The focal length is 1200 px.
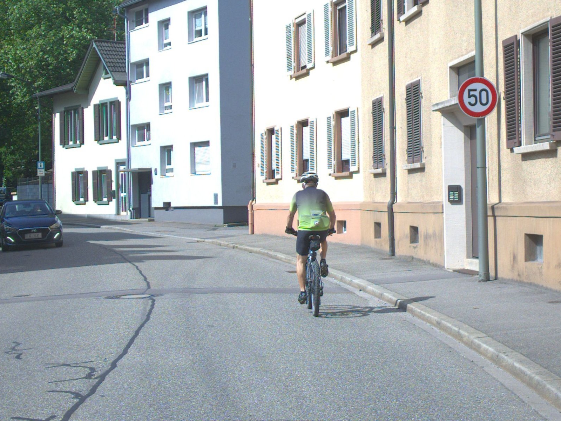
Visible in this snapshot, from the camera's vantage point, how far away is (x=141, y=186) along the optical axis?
57086 millimetres

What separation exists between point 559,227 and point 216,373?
21.6 ft

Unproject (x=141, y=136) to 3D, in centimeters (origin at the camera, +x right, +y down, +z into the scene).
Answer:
(-662, -348, 5706)

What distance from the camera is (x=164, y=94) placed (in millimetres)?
54788

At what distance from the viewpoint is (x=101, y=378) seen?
9848mm

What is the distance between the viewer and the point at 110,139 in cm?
6024

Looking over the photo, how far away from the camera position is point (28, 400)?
9.03 m

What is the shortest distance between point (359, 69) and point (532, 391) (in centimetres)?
2037

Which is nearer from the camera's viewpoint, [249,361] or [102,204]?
[249,361]

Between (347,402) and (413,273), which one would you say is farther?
(413,273)

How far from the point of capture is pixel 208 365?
34.7ft

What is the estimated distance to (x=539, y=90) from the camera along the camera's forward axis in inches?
646

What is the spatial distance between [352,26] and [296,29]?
4.19 m

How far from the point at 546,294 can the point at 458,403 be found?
6914 mm

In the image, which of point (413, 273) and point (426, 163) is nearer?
point (413, 273)

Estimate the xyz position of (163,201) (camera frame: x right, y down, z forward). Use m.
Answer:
(-5.36, -0.42, 55.05)

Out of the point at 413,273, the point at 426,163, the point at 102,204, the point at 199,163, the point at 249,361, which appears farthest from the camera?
the point at 102,204

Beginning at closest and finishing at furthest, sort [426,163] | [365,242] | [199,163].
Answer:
[426,163], [365,242], [199,163]

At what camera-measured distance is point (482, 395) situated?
899cm

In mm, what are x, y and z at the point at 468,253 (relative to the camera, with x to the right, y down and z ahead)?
(3158, 717, 20137)

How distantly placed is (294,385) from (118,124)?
51463mm

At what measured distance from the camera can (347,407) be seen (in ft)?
27.9

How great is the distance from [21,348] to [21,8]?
6403 centimetres
